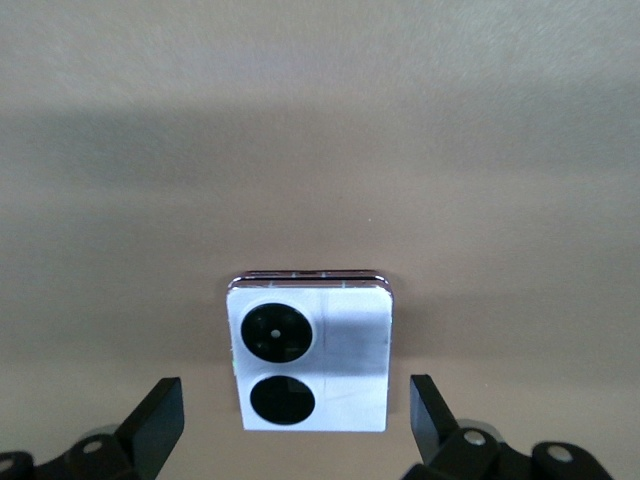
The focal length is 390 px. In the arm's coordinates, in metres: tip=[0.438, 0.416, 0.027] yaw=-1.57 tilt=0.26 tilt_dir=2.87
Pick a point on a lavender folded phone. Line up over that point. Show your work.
Lavender folded phone: at (308, 357)
Where the gripper would land: (300, 360)
Offset right in the picture ≈ 0.004 m
Offset up in the picture ≈ 0.001 m
Picture right, in the arm's axes = (cos(yaw), sin(yaw)) = (cos(-1.57), sin(-1.57)) = (0.001, -1.000)
Picture up, in the arm's axes = (-sin(yaw), cos(yaw)) = (1.000, 0.001)
Move = offset right × picture right + offset up × picture up = 0.004 × (0.001, -1.000) + 0.001 × (1.000, 0.001) = (0.001, -0.004) m
New position = tip + move = (0.438, 0.416) + (0.001, -0.004) = (0.439, 0.412) m
Distance to move = √(0.001² + (-0.004)²) = 0.004 m
Already lined up (within 0.02 m)? 0.004 < 0.02, so yes
